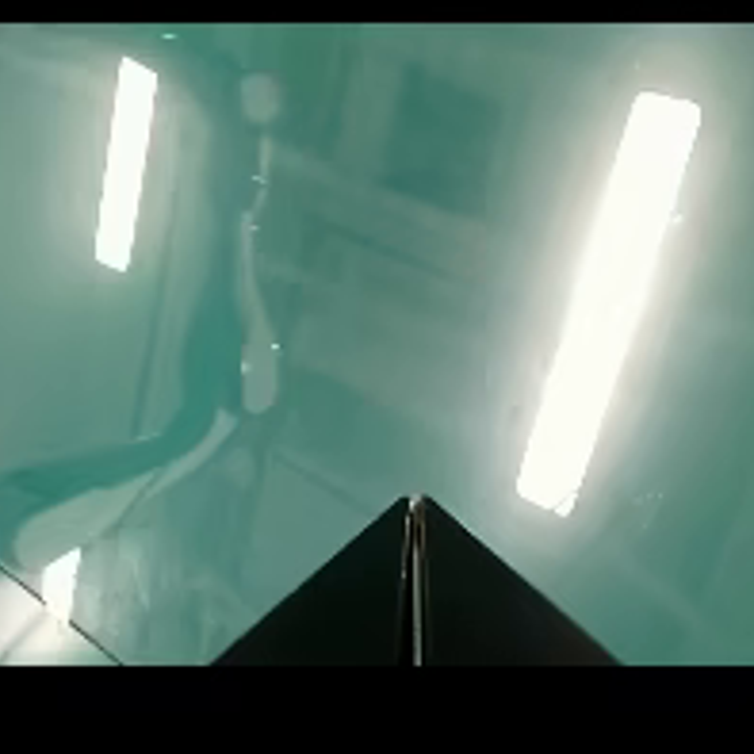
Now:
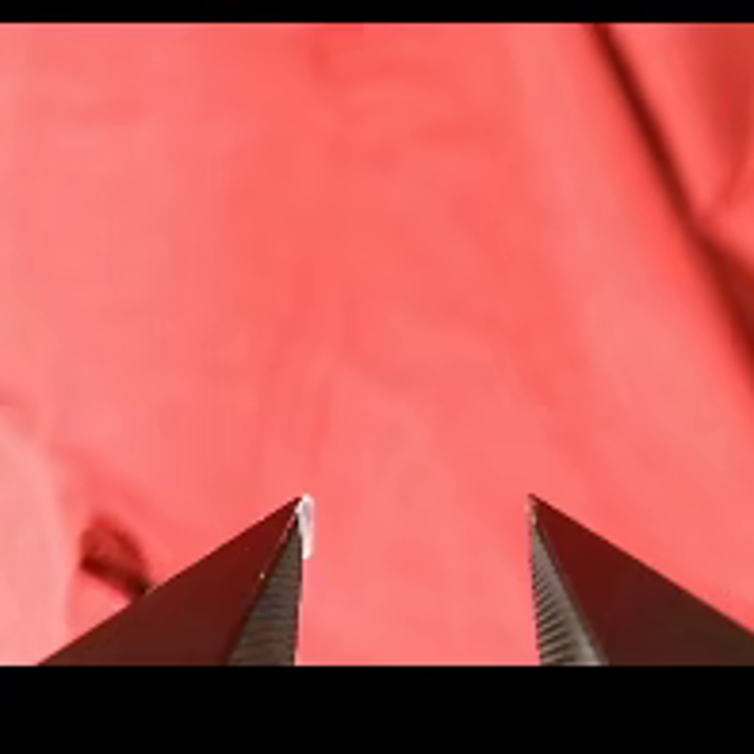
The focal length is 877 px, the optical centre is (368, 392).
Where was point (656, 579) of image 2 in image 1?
on the gripper
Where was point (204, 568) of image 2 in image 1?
on the gripper
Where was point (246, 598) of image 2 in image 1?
on the gripper
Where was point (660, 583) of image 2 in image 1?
on the gripper
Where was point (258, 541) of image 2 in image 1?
on the gripper
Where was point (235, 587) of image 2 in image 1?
on the gripper
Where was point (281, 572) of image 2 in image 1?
on the gripper
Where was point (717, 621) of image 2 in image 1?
on the gripper
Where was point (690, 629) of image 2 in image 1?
on the gripper
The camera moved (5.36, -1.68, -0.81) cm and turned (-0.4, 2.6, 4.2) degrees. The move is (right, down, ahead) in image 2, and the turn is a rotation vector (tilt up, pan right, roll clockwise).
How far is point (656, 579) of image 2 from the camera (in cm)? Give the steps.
In image 1: it moves with the camera, so can't triangulate
Depth ≈ 13.1 cm
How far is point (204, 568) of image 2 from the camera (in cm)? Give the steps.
In image 1: it moves with the camera, so can't triangulate
Depth ≈ 13.2 cm
